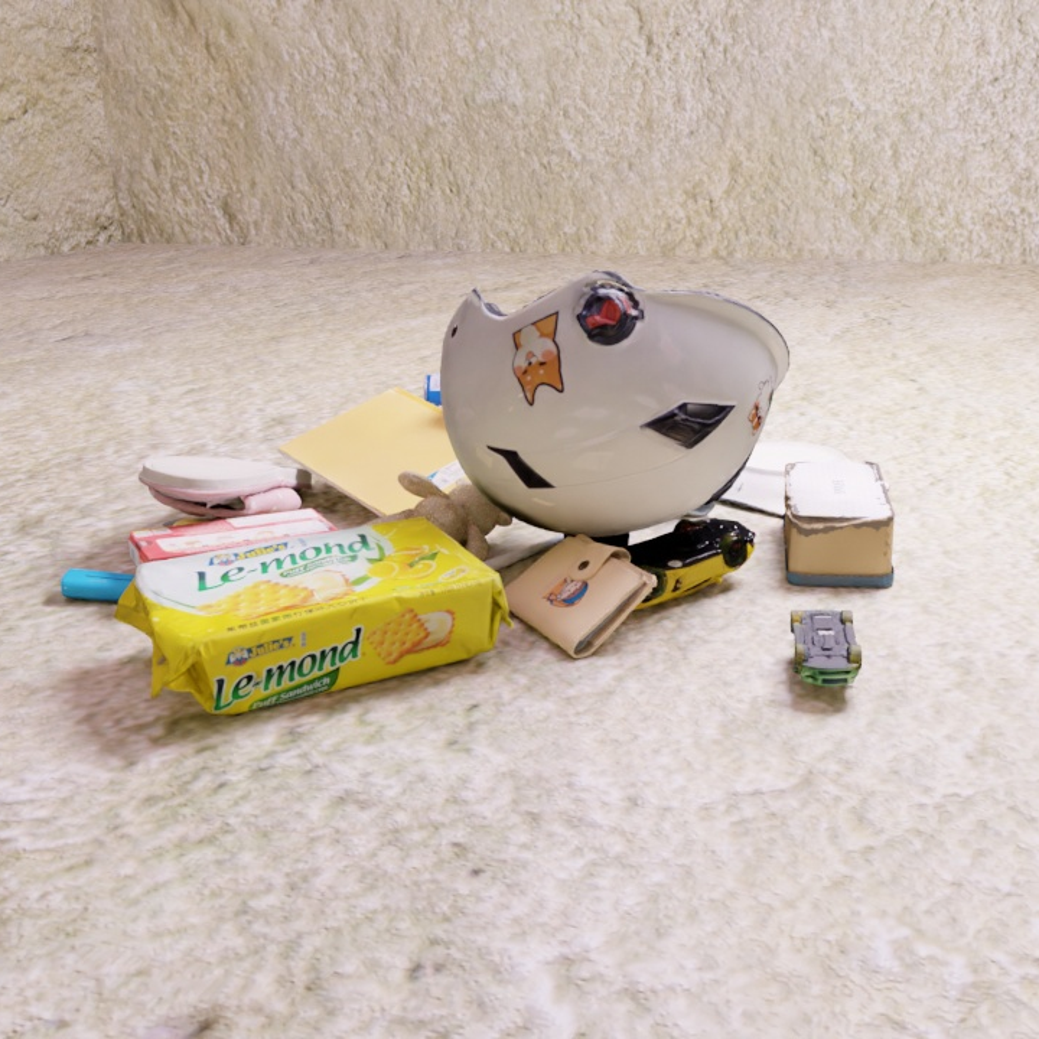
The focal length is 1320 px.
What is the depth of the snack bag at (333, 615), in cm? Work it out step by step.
Edge pixels: (152, 645), (503, 584)
Real span ≈ 24.3 cm
Span in pixels = sqrt((503 - 152)^2 + (645 - 584)^2) = 356 px
Distance from the camera = focal length * real span / span in pixels = 1320 * 24.3 / 356 = 90.1 cm
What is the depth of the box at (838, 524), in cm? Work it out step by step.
Edge pixels: (838, 460), (838, 587)
Real span ≈ 10.5 cm
Span in pixels = 587 - 460 = 127 px
Distance from the camera = focal length * real span / span in pixels = 1320 * 10.5 / 127 = 109.1 cm
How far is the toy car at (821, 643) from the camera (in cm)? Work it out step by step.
Edge pixels: (826, 610), (826, 686)
Real span ≈ 5.0 cm
Span in pixels = 686 - 610 = 76 px
Distance from the camera = focal length * real span / span in pixels = 1320 * 5.0 / 76 = 86.8 cm
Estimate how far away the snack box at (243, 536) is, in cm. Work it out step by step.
Edge pixels: (133, 548), (324, 517)
Real span ≈ 15.4 cm
Span in pixels = sqrt((324 - 133)^2 + (548 - 517)^2) = 193 px
Distance from the camera = focal length * real span / span in pixels = 1320 * 15.4 / 193 = 105.3 cm
